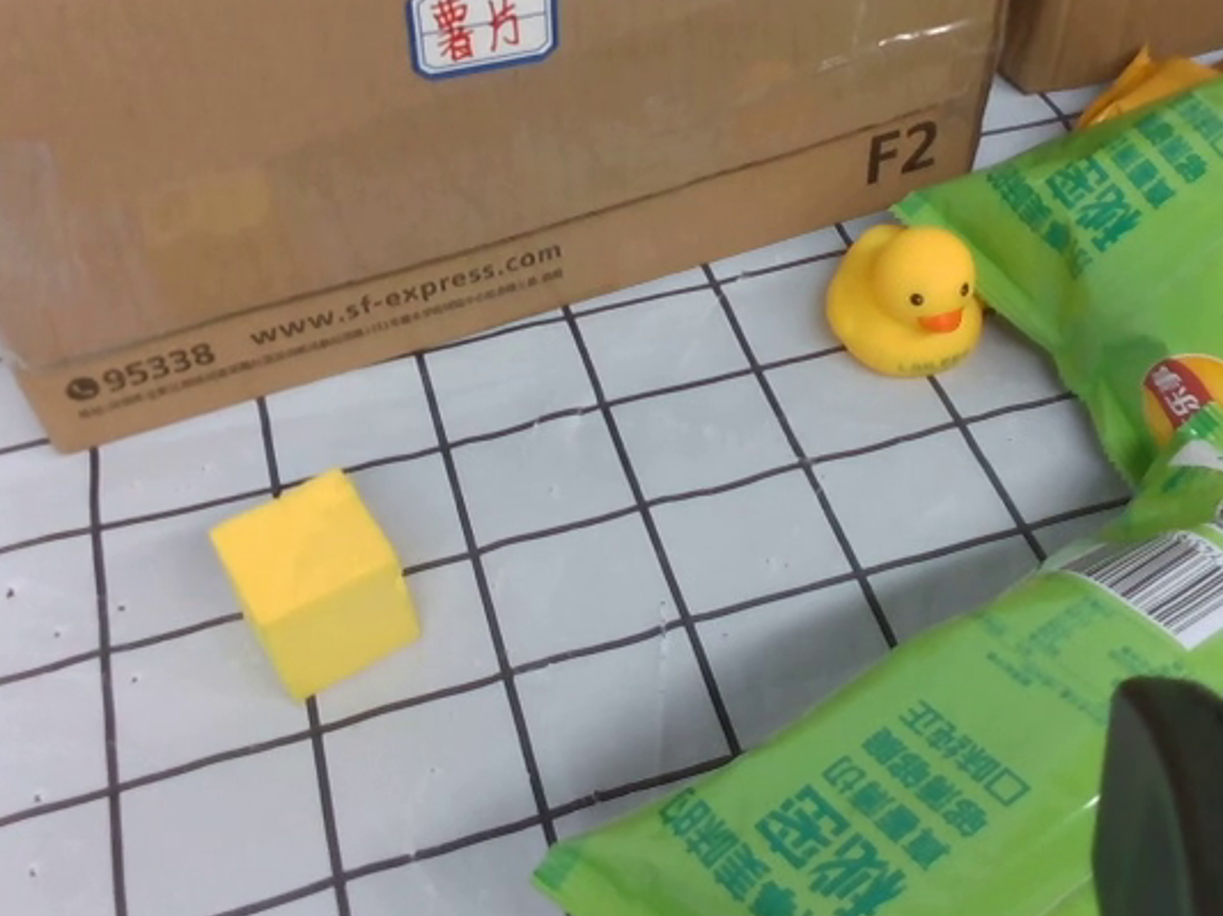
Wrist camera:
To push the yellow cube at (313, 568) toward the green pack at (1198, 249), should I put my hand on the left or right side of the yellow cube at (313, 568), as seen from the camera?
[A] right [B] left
B
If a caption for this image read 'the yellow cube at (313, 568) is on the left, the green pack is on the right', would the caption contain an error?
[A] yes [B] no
B
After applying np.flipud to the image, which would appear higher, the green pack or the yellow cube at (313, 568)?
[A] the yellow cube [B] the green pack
A
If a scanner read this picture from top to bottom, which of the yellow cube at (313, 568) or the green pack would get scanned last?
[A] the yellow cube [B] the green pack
A
